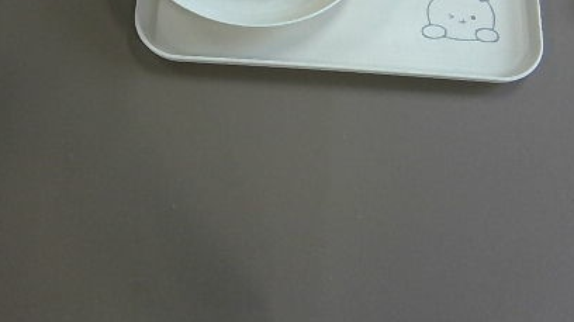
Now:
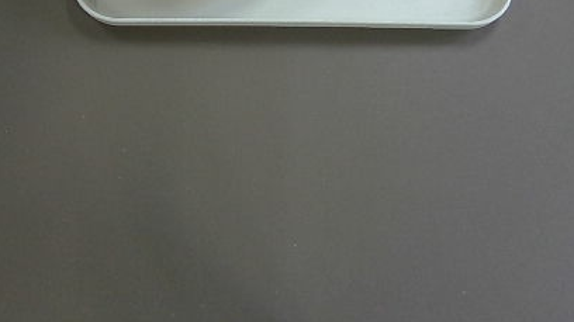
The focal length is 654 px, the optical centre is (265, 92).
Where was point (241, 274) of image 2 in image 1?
[282, 303]
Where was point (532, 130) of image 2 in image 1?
[551, 182]
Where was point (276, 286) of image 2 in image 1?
[313, 315]
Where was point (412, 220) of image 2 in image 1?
[438, 261]
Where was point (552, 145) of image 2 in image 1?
[568, 198]
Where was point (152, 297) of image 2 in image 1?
[202, 319]
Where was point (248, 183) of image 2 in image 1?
[291, 218]
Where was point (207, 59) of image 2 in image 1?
[257, 98]
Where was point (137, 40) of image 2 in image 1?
[192, 75]
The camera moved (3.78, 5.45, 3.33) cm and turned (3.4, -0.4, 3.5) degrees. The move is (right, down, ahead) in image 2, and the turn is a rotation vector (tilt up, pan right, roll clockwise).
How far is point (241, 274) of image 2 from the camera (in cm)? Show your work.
In image 1: (282, 303)
Lens distortion: small
Without the rotation = (282, 303) rotated by (-3.4, 0.4, -3.5) degrees = (301, 345)
Shift in y = 345 − 274 = 71 px
Pixels from centre = 345 − 92 = 253 px
Depth = (focal length × move down − pixels from centre × move ahead) ÷ shift = (654 × 5.45 − 253 × 3.33) ÷ 71 = (3564.3 − 842.49) ÷ 71 = 2721.81 ÷ 71 = 38.3 cm
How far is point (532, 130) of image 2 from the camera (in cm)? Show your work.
In image 1: (551, 182)
Lens distortion: small
Without the rotation = (551, 182) rotated by (-3.4, 0.4, -3.5) degrees = (565, 204)
Shift in y = 204 − 130 = 74 px
Pixels from centre = 204 − 92 = 112 px
Depth = (focal length × move down − pixels from centre × move ahead) ÷ shift = (654 × 5.45 − 112 × 3.33) ÷ 74 = (3564.3 − 372.96) ÷ 74 = 3191.34 ÷ 74 = 43.1 cm
